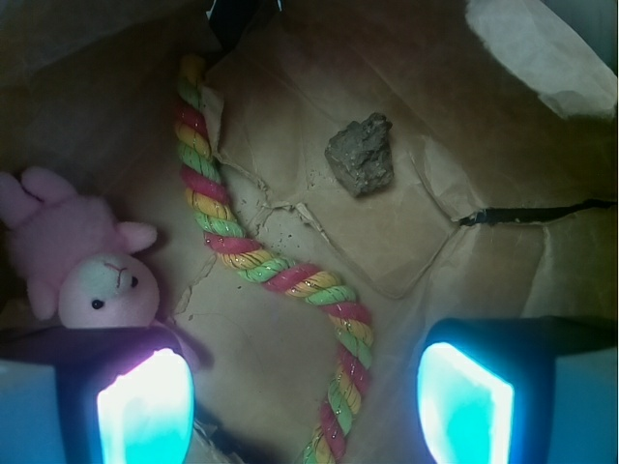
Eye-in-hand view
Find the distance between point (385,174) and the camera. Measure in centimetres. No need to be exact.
Around 16cm.
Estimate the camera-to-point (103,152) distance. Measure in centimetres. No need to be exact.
15cm or so.
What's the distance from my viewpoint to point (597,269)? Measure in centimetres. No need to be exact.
Close to 10cm.
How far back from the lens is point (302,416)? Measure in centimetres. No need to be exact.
I'd estimate 16cm.
